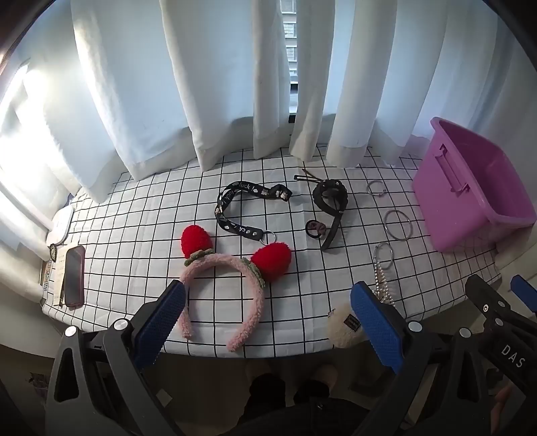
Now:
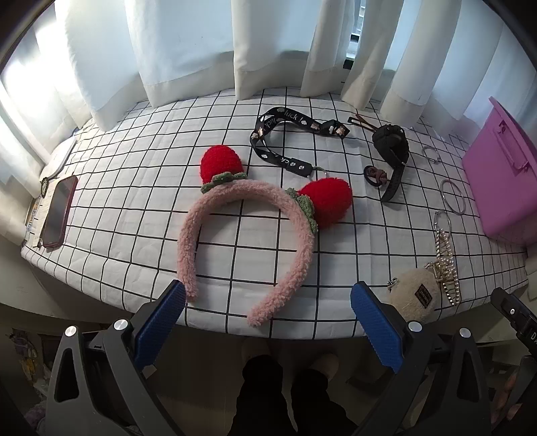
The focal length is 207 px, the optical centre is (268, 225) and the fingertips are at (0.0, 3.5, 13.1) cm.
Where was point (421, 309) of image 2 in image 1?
[351, 332]
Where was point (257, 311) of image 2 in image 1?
[231, 342]
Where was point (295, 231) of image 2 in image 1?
[250, 287]
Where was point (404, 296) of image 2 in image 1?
[336, 324]
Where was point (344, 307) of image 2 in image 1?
[294, 334]
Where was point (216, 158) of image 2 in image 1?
[191, 238]
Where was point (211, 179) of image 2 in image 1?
[189, 256]
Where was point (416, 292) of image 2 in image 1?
[345, 321]
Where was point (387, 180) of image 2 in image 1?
[326, 229]
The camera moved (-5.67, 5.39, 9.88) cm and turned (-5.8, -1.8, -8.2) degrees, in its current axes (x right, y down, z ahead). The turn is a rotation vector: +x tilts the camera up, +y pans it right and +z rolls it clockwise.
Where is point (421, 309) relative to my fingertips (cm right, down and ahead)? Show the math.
Match in image 1: (351, 332)
Lens distortion: too large to triangulate
Estimated depth: about 15.9 cm
Right of the camera: about 16.1 cm
Down from the camera: about 8.9 cm
Offset = (right, down, depth) - fingertips = (16.1, 8.9, 15.9) - (0.0, 3.5, 13.1) = (16.1, 5.4, 2.8) cm
If I closed now, would that point be between the fingertips? no
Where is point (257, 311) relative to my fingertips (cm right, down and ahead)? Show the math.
Match in image 1: (231, 342)
Lens distortion: too large to triangulate
Estimated depth: about 18.2 cm
Right of the camera: about -1.0 cm
Down from the camera: about 8.1 cm
Offset = (right, down, depth) - fingertips = (-1.0, 8.1, 18.2) - (0.0, 3.5, 13.1) = (-1.0, 4.6, 5.1) cm
If I closed now, would that point be between the fingertips? no
